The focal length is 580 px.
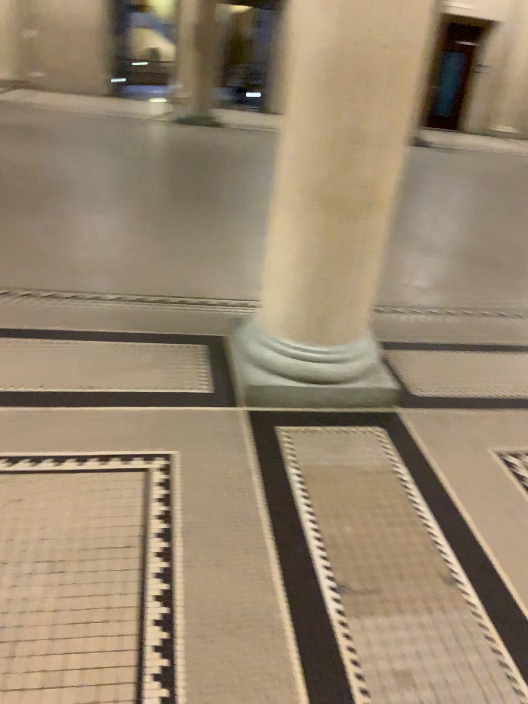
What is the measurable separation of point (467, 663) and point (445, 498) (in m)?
0.69

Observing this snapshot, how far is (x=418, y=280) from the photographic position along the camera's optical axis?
4.40m

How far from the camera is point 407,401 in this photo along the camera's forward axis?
2.79m

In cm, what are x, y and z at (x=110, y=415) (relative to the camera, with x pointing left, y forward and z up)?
(63, 241, -29)

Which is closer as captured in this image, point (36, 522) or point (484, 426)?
point (36, 522)

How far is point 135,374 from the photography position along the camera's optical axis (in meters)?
2.73

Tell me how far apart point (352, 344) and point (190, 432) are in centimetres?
83

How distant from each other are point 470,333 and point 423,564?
2073mm

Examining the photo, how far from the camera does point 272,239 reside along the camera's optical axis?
253 cm

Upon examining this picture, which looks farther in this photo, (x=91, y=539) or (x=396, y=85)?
(x=396, y=85)

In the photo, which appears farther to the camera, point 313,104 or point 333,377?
point 333,377

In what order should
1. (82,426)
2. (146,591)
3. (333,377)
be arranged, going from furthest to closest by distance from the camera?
(333,377) > (82,426) > (146,591)

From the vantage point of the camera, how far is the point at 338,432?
250cm

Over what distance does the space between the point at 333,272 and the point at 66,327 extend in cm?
149

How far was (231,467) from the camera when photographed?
87.3 inches

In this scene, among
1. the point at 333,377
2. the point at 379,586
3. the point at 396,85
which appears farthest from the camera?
the point at 333,377

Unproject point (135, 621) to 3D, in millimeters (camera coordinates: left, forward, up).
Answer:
(346, 1580, -749)

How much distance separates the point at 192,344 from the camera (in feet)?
10.1

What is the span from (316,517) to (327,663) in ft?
1.80

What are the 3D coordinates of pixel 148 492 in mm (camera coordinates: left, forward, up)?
(398, 2033, -514)

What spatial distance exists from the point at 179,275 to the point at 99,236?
1.00 meters

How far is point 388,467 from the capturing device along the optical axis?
7.61 ft

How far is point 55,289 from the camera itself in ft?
11.6
